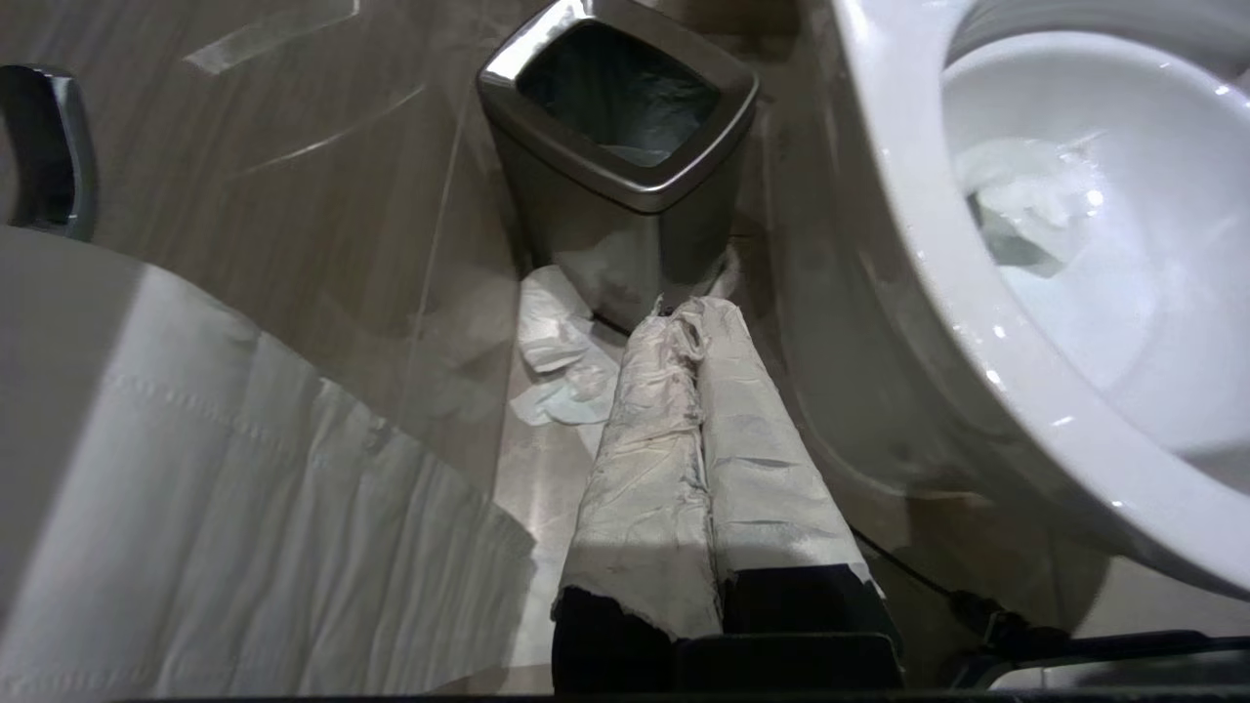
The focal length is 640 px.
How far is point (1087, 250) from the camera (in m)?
0.494
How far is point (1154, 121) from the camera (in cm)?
47.9
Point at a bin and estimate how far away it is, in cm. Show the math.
Location: (618, 99)
Edges: (480, 71), (730, 226)
Size in the image = √((730 - 480)² + (226 - 71)²) = 294 px
Real size ≈ 28.6 cm
Depth = focal length × real size / size in the image = 640 × 28.6 / 294 = 62.3 cm
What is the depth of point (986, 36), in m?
0.449
